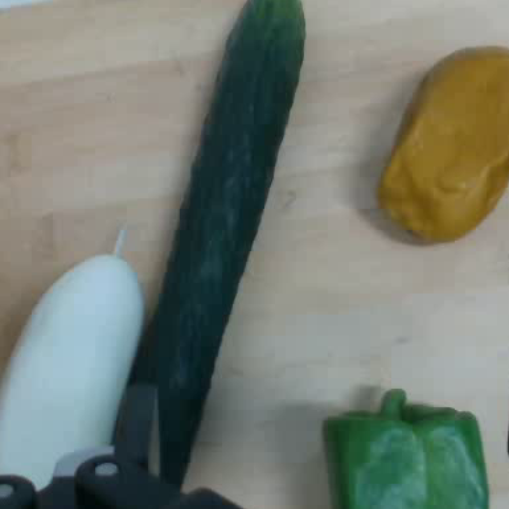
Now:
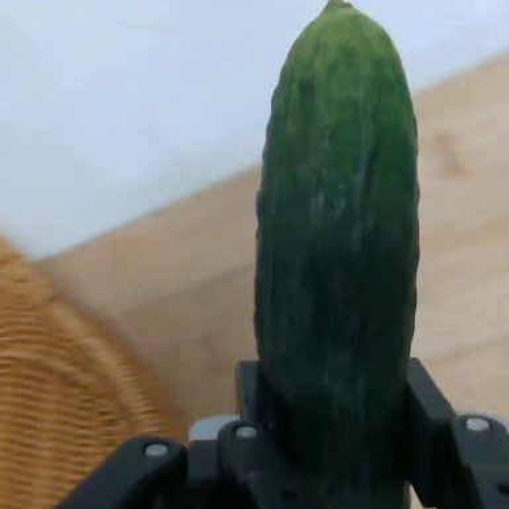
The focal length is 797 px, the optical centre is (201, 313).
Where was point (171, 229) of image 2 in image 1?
[0, 31]
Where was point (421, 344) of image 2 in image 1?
hidden
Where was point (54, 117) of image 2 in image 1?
out of view
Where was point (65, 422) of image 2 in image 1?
out of view
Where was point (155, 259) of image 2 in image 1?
out of view
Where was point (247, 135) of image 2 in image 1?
out of view
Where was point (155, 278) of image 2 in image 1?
out of view
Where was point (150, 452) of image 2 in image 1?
on the gripper
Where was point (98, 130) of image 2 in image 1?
out of view
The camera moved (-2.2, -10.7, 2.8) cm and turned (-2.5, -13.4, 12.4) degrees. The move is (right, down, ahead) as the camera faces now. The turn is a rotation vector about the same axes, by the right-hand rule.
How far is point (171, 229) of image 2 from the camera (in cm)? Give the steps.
Same point in image 1: (0, 31)
Lens distortion: small
Without the rotation = (0, 31) rotated by (2.5, 13.4, -12.4) degrees = (130, 32)
Disparity in y = 32 - 229 = -197 px
Pixels from centre = 32 - 313 = -281 px
Depth = (focal length × move down - pixels from centre × move ahead) / disparity = (797 × (-10.7) - (-281) × 2.8) / (-197) = (-8527.9 - (-786.8)) / (-197) = -7741.1 / (-197) = 39.3 cm
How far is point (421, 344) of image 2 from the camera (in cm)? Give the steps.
Same point in image 1: hidden, so can't triangulate
Depth by eye ≈ 35.4 cm
